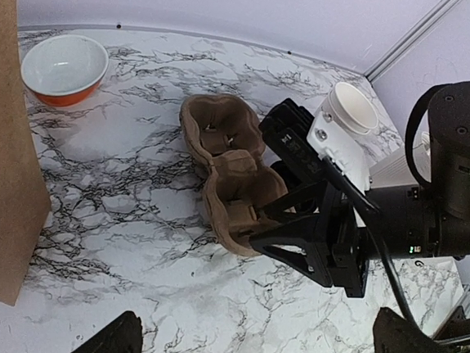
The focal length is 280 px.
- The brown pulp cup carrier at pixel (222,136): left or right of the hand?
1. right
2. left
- 2
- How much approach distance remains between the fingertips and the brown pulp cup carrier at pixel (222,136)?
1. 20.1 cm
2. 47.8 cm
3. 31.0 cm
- 3
